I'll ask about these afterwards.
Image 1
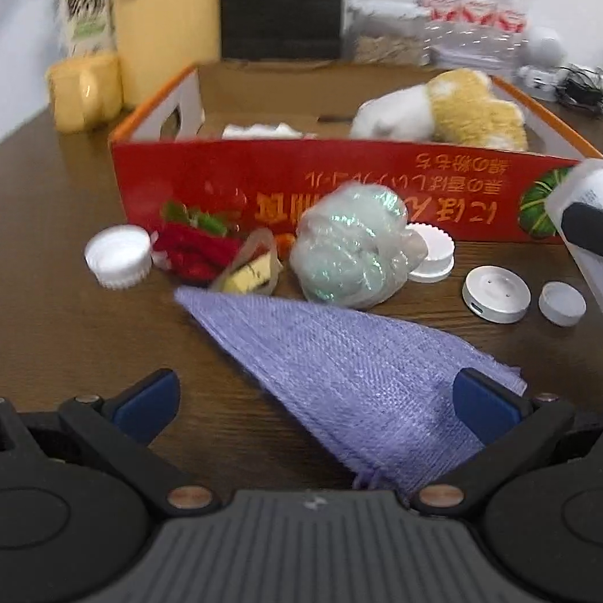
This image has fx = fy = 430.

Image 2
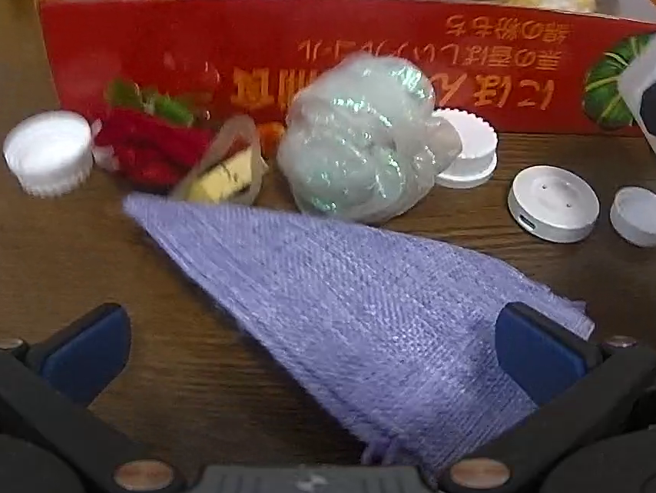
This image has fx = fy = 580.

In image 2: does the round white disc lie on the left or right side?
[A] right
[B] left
A
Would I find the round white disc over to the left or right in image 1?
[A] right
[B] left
A
